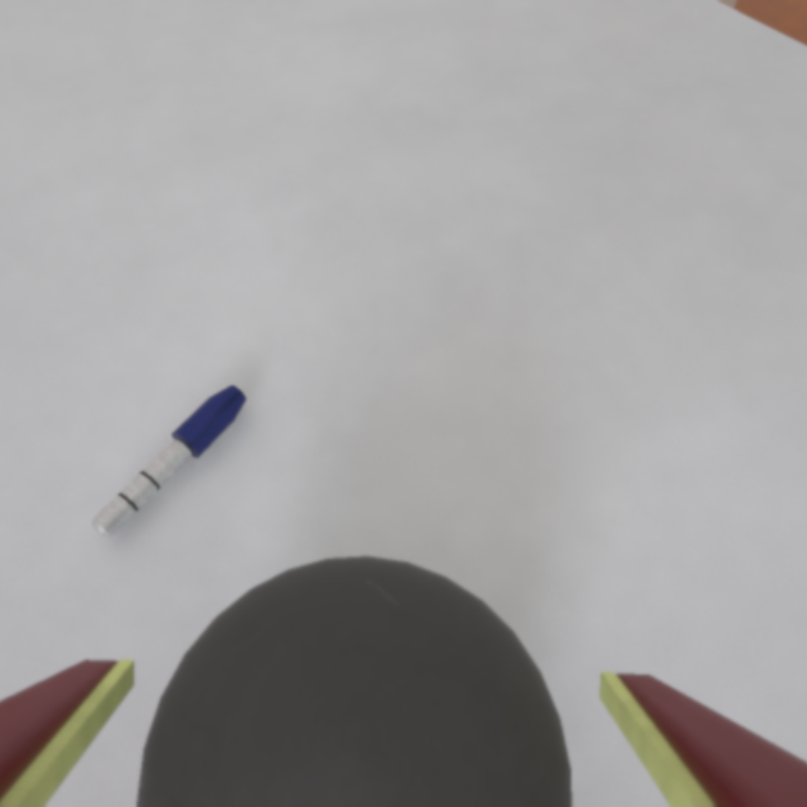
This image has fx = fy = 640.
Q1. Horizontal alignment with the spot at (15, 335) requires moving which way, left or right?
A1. left

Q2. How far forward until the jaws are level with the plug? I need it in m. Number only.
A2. 0.074

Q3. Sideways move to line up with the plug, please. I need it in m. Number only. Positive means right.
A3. -0.051

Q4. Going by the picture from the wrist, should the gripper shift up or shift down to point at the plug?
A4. up

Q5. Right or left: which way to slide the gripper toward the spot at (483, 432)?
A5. right

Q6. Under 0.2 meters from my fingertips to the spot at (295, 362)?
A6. Yep

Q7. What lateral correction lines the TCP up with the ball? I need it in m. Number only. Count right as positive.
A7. -0.001

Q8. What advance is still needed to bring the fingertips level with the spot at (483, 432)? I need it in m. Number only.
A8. 0.087

